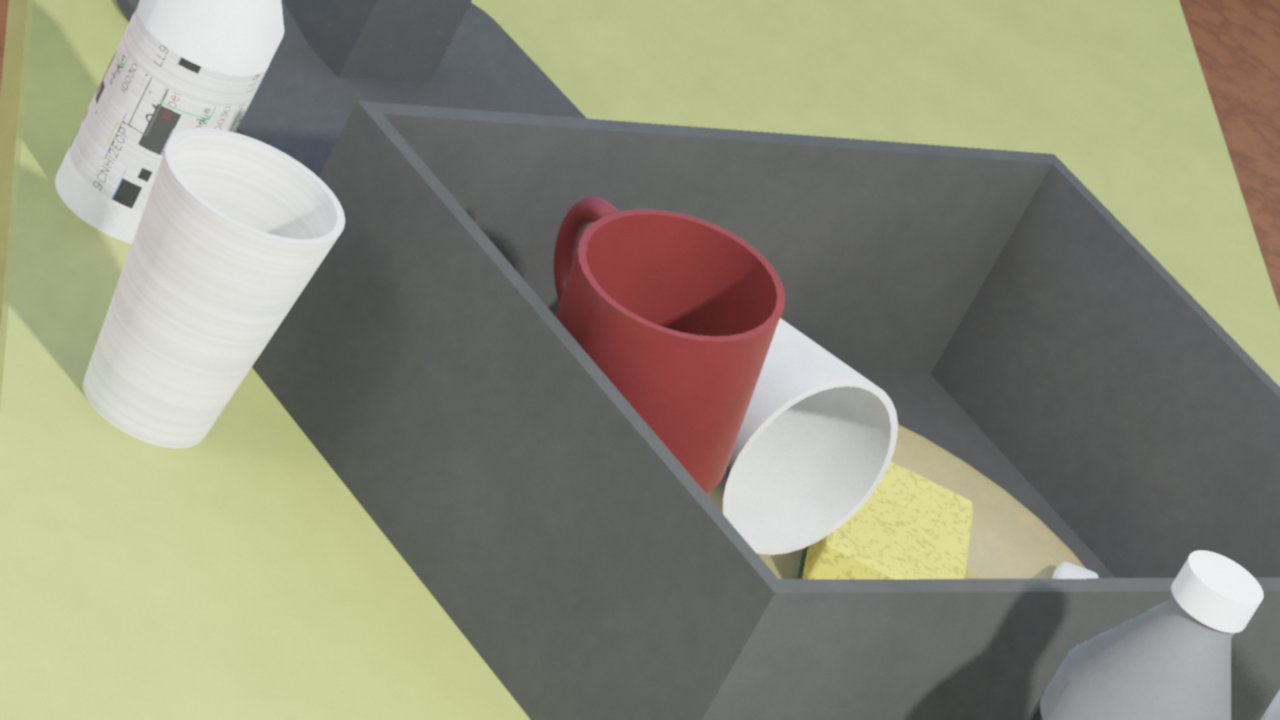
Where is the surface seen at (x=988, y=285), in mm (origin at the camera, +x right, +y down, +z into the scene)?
(154, -33, 2394)

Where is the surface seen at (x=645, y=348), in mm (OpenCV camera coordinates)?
(2, -4, 2020)

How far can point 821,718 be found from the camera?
2.00 meters

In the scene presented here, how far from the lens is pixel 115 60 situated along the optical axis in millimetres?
2172

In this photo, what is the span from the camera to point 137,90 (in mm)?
2159

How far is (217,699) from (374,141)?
26.6 centimetres

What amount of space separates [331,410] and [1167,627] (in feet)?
1.20

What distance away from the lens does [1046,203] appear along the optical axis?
2369 millimetres

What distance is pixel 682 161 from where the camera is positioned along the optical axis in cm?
222.6

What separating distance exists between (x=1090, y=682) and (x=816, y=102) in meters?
0.73

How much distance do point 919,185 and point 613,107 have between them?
0.23 metres

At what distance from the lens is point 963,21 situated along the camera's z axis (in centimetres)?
279.1

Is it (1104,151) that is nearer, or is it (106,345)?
(106,345)

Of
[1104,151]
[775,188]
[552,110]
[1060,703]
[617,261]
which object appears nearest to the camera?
[1060,703]

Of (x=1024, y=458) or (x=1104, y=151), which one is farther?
(x=1104, y=151)

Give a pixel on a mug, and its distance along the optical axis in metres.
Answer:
[670, 321], 2.105 metres

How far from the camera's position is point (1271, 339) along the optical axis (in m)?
2.63

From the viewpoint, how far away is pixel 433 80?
7.937 ft
